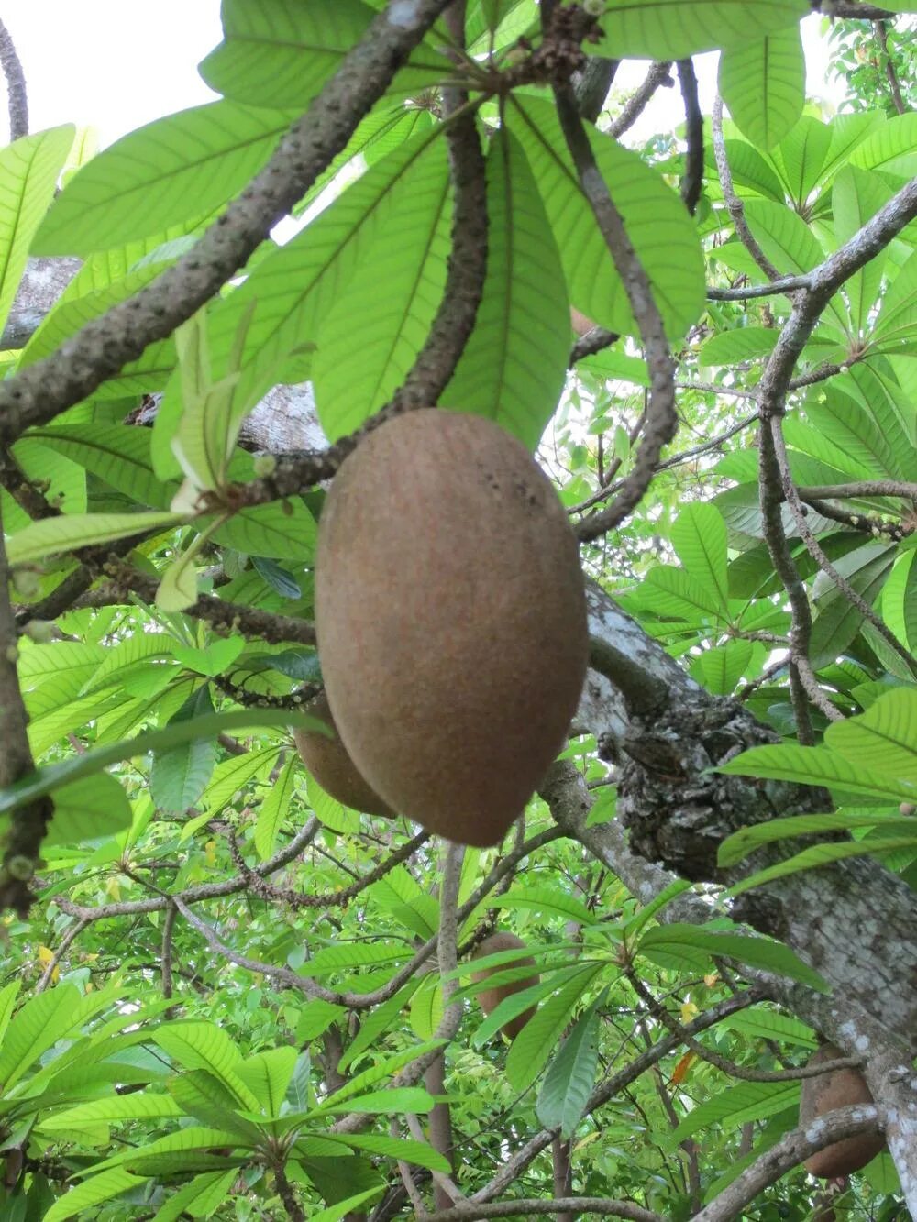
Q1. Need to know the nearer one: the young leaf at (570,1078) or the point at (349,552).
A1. point at (349,552)

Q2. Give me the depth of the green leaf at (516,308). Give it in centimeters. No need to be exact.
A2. 83

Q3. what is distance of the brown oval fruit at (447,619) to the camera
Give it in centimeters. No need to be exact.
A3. 65

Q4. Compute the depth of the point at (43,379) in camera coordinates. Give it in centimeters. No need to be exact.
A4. 62

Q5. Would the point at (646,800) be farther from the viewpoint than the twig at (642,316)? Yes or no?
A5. yes

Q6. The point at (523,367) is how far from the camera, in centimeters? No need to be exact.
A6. 84

